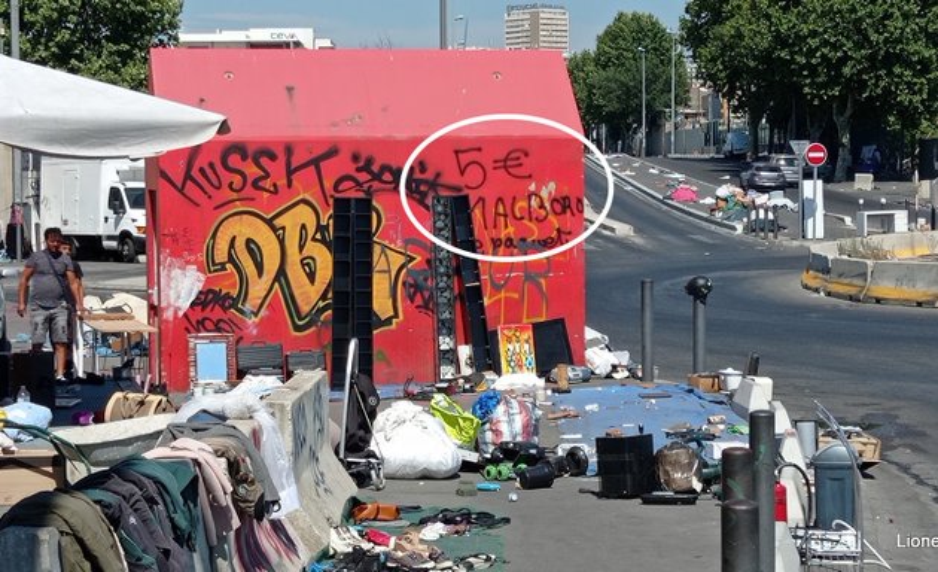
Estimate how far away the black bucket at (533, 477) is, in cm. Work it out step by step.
Opposite edges: (516, 475), (556, 475)
True size parallel to the image plane ≈ 30.9 cm
Size in the image = 556 − 516 = 40 px
Focal length ≈ 1640 px
Depth = focal length × true size ÷ size in the image = 1640 × 30.9 ÷ 40 = 1266.9 cm
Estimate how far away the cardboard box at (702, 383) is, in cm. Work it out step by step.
Opposite edges: (688, 383), (720, 383)
True size parallel to the image plane ≈ 34.8 cm
Size in the image = 720 − 688 = 32 px
Depth = focal length × true size ÷ size in the image = 1640 × 34.8 ÷ 32 = 1783.5 cm
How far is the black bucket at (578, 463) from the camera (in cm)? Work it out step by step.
Opposite edges: (576, 445), (576, 476)
True size parallel to the image plane ≈ 25.2 cm
Size in the image = 476 − 445 = 31 px
Depth = focal length × true size ÷ size in the image = 1640 × 25.2 ÷ 31 = 1333.2 cm
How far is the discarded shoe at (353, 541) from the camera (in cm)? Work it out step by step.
Opposite edges: (328, 552), (373, 545)
True size parallel to the image plane ≈ 28.0 cm
Size in the image = √((373 − 328)² + (552 − 545)²) = 46 px
Depth = focal length × true size ÷ size in the image = 1640 × 28.0 ÷ 46 = 998.3 cm
